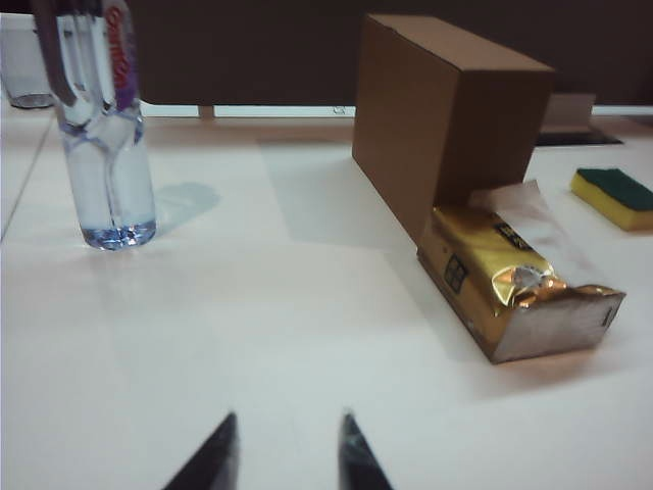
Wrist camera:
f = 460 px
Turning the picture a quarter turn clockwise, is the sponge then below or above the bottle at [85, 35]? below
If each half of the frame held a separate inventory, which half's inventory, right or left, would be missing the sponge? left
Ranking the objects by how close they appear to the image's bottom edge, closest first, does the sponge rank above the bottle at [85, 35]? yes
